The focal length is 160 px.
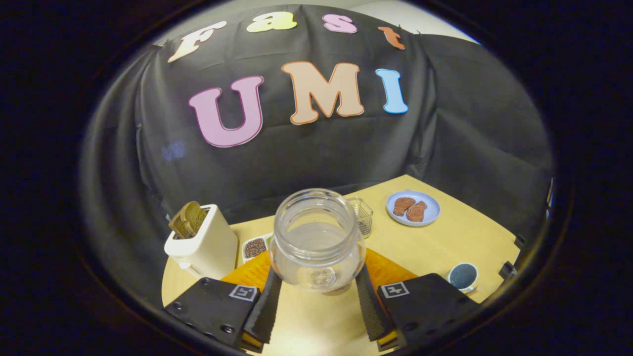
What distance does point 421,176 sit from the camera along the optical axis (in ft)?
3.007

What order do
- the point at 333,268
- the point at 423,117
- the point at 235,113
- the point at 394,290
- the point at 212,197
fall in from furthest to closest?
the point at 423,117, the point at 212,197, the point at 235,113, the point at 333,268, the point at 394,290

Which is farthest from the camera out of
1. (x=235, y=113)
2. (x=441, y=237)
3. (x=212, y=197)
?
(x=212, y=197)

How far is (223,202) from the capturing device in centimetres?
59.6

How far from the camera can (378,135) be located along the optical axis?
0.732m

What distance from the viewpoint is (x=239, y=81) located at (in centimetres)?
42.5

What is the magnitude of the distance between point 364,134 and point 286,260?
2.381 feet

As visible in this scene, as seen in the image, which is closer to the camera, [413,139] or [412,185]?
[412,185]

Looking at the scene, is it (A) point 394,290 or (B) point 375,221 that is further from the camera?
(B) point 375,221

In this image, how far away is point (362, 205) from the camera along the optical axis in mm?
450

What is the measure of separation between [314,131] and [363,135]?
0.776ft

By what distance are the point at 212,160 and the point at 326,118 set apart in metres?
0.493

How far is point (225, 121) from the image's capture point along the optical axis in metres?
0.477

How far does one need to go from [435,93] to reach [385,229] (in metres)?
1.126

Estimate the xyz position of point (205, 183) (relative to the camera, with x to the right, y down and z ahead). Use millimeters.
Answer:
(-465, -3, 535)

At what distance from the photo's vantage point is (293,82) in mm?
498

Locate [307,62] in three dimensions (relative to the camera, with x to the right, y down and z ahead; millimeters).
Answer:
(-55, -561, 472)

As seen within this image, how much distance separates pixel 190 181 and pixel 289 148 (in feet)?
1.463

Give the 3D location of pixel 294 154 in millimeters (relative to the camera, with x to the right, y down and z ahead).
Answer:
(-105, -133, 630)

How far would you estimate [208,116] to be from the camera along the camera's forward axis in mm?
441

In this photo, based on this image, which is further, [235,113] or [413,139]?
[413,139]

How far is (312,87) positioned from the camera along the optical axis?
0.532m

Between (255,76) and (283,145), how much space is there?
13.53 inches
